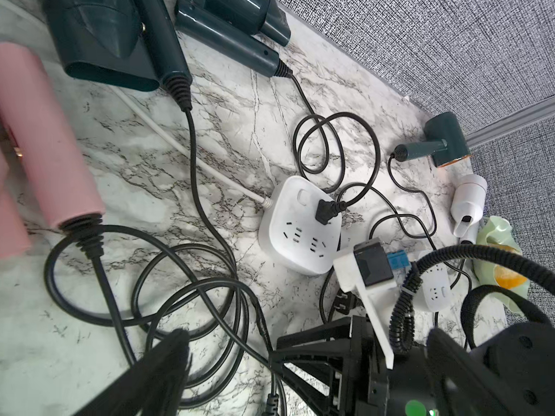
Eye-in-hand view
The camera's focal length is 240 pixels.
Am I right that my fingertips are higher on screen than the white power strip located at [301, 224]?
No.
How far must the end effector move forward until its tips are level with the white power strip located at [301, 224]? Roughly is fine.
18 centimeters.
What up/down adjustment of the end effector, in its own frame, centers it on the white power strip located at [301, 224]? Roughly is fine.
6 centimeters down.
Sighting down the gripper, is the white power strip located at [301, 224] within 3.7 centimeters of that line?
No.
